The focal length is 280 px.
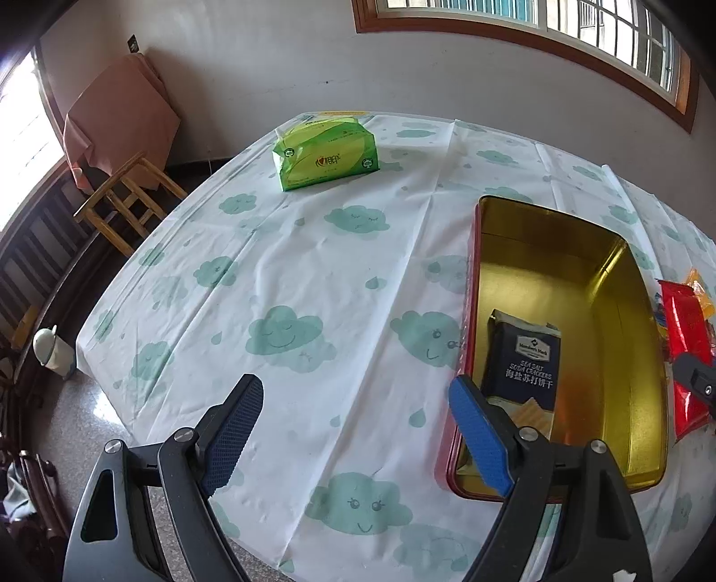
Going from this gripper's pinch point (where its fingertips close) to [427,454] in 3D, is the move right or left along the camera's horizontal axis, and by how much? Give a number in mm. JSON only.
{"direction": "right", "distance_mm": 46}

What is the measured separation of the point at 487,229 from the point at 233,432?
26.6cm

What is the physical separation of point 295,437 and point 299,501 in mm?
46

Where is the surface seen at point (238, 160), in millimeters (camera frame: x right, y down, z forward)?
(-225, -274, 442)

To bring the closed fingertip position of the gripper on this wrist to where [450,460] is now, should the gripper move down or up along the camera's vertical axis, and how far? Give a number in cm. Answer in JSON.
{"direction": "down", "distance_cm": 4.2}

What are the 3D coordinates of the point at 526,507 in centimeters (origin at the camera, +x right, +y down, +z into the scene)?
(4.0, 4.8, 4.2)

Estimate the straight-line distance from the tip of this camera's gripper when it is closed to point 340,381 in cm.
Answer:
6.7

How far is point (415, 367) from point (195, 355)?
0.19 m

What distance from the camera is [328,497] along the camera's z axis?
0.15 metres

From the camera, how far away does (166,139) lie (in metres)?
1.36

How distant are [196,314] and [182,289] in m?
0.05

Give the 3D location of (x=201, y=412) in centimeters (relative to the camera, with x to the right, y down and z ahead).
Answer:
(-12.6, 8.8, 18.7)

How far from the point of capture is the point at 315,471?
15.8 centimetres

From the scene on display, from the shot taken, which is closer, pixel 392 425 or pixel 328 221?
pixel 392 425

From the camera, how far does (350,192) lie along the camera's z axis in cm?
31.6

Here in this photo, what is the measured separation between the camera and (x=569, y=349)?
0.18 meters

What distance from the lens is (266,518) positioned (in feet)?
0.46

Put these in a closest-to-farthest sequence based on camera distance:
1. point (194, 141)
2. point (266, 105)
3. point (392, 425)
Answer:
point (392, 425) < point (266, 105) < point (194, 141)

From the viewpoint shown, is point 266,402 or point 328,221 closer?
point 266,402

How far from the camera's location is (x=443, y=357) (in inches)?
7.59

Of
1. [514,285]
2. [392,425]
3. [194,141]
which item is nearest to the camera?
[392,425]

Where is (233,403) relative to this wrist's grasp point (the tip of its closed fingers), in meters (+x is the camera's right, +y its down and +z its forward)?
(-0.044, 0.000, -0.043)

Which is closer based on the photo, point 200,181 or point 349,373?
point 349,373

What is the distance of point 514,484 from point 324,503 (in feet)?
0.45

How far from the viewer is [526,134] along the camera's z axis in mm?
821

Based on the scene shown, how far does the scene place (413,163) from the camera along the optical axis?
13.57 inches

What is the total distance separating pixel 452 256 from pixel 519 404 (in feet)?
0.48
